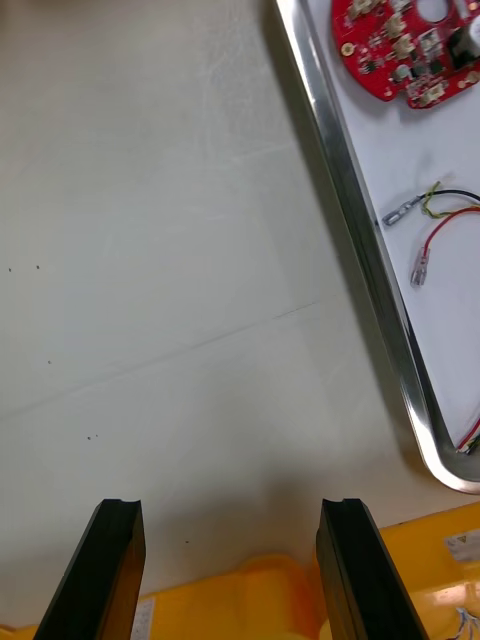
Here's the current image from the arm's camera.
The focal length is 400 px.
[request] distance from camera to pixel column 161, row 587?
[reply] Maybe 12.3 in.
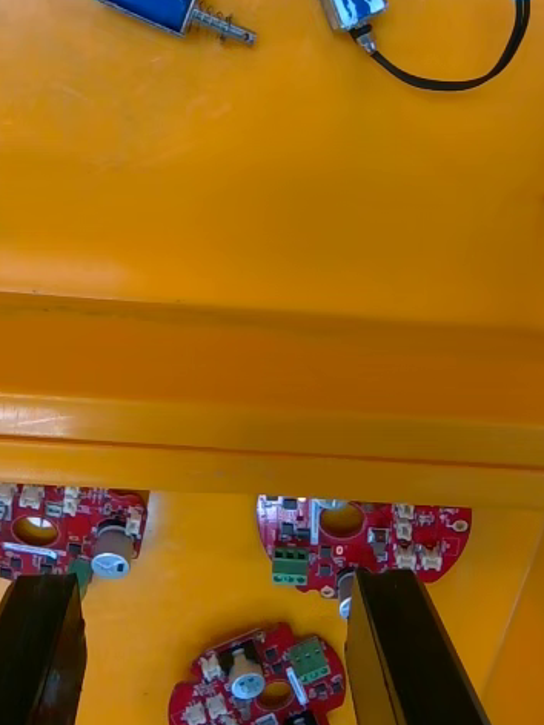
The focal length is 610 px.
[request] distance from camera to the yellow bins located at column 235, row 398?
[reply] Maybe 7.2 in.
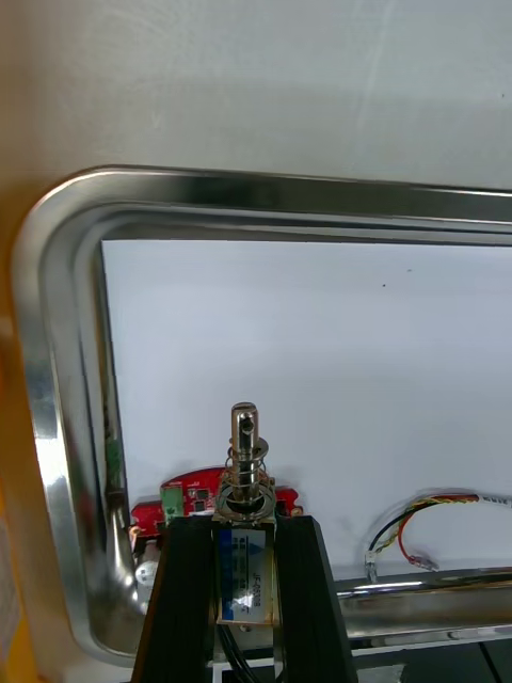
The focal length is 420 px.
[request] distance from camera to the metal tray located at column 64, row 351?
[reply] Maybe 5.9 in.
